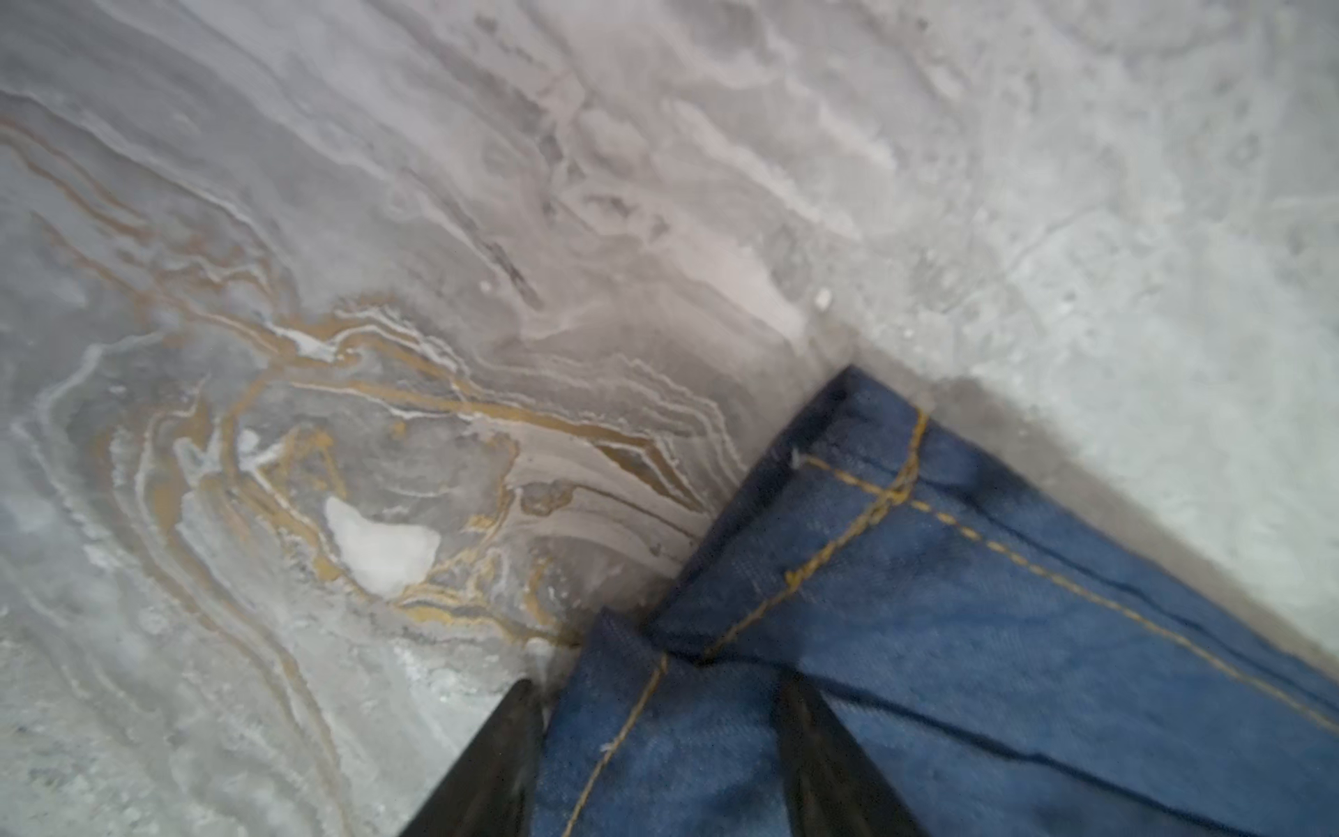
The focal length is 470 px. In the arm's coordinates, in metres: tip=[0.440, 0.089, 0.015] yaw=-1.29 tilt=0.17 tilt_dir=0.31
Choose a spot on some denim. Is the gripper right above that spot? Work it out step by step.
Denim: at (1053, 695)
Where the gripper would land: (657, 693)
Offset right in the picture ≈ 0.077 m
Offset up in the picture ≈ 0.003 m
Picture right, in the arm's axes = (cos(yaw), sin(yaw)) = (cos(-1.29), sin(-1.29)) = (0.277, -0.961)
Picture up, in the arm's axes = (-sin(yaw), cos(yaw)) = (0.961, 0.277)
Move = offset right × picture right + offset up × picture up = 0.077 × (0.277, -0.961) + 0.003 × (0.961, 0.277) = (0.024, -0.073) m
New position = tip + move = (0.440, 0.089) + (0.024, -0.073) = (0.464, 0.016) m
Length of the move = √(0.024² + (-0.073)²) = 0.077 m
Lined up (within 0.02 m)? 0.077 ≥ 0.02, so no
